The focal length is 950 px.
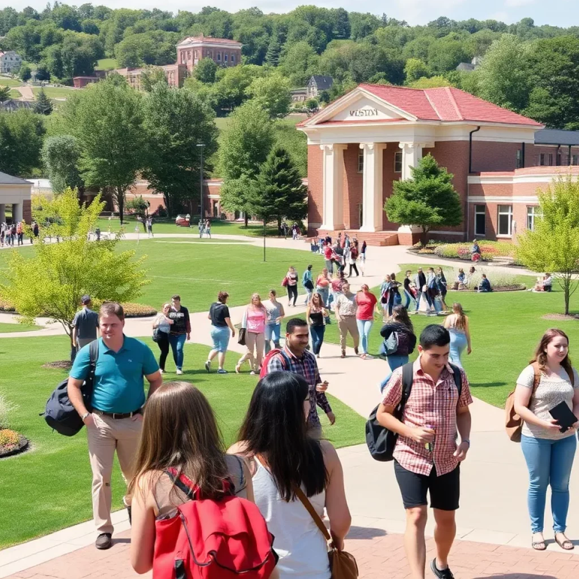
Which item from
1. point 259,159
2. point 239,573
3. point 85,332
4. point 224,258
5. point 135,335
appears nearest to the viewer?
point 239,573

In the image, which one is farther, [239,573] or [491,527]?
[491,527]

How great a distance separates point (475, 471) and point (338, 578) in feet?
20.6

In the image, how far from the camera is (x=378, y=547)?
7.88 meters

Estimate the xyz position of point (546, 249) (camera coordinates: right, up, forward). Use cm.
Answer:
(754, 116, 2784)

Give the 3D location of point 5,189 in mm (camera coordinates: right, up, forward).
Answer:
(-21198, 7447, 70817)

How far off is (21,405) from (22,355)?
7521mm

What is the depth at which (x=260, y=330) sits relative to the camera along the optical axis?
18172 mm

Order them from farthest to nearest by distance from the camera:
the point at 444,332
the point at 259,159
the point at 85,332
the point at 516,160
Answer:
1. the point at 259,159
2. the point at 516,160
3. the point at 85,332
4. the point at 444,332

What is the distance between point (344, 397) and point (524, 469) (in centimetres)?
571

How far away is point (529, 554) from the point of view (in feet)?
25.3

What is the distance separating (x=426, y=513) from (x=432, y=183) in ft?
157

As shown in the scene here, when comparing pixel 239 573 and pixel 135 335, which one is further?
pixel 135 335

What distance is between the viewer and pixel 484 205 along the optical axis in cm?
5715

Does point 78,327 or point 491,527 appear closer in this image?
point 491,527

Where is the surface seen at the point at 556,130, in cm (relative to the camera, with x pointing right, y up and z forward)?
(2062, 1233, 7343)

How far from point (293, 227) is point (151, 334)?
38.1 metres

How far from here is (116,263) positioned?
19.9 m

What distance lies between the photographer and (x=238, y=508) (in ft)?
12.5

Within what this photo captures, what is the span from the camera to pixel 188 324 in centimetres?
1777

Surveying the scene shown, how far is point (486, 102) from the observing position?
6309 centimetres

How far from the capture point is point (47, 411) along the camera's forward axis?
26.1ft

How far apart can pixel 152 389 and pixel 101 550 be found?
146 cm
